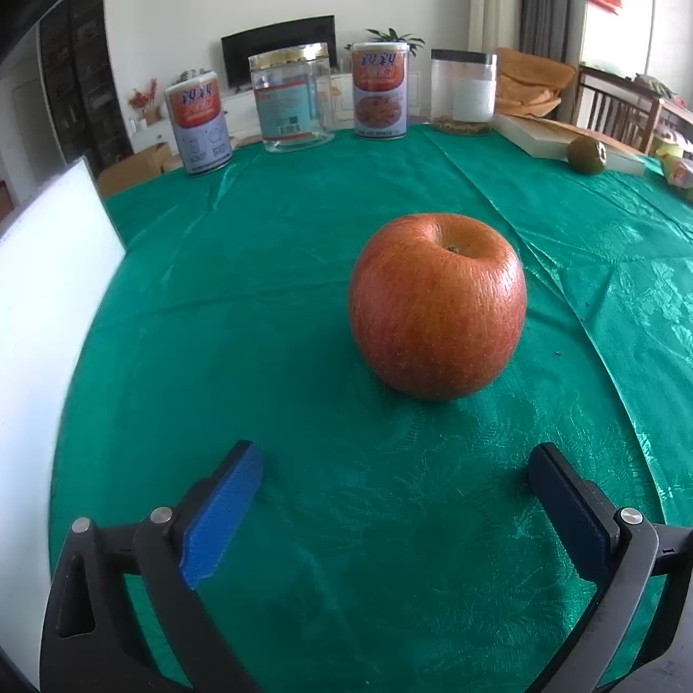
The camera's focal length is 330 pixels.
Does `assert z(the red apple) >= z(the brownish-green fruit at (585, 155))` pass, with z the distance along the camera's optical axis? no
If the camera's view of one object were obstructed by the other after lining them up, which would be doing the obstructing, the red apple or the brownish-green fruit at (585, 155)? the red apple
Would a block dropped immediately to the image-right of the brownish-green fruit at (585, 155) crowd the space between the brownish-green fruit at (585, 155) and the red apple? no
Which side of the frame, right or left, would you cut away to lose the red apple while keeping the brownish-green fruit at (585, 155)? left
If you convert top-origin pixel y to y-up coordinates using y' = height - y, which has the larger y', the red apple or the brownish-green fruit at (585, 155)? the brownish-green fruit
